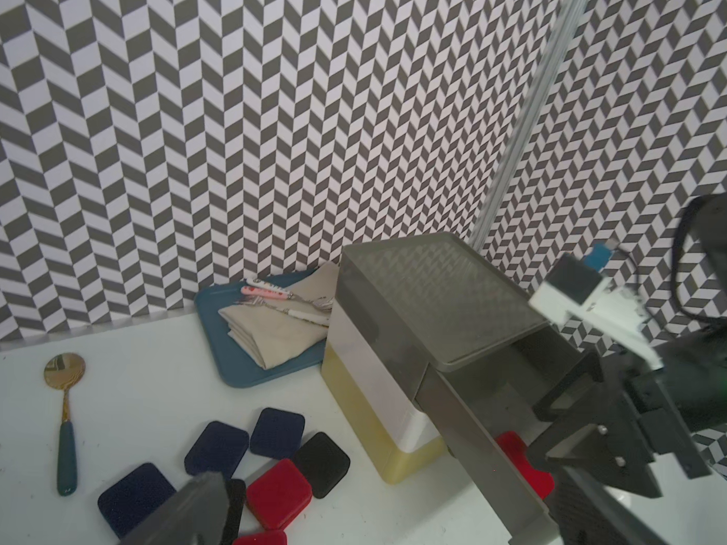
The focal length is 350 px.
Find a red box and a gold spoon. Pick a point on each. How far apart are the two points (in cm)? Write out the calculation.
Red box: at (278, 495), depth: about 38.8 cm
Gold spoon: at (64, 369), depth: about 45.6 cm
Gap in the image plane: about 32.2 cm
Depth gap = 45.6 - 38.8 = 6.8 cm
Straight-line distance = sqrt(gap in the image plane^2 + depth gap^2) = sqrt(32.2^2 + 6.8^2) = 32.9 cm
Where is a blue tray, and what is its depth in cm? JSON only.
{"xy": [240, 371], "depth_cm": 51.0}
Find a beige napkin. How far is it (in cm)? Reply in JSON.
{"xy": [271, 335], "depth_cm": 53.7}
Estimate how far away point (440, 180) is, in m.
0.754
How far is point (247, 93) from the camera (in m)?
0.460
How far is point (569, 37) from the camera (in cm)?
68.4
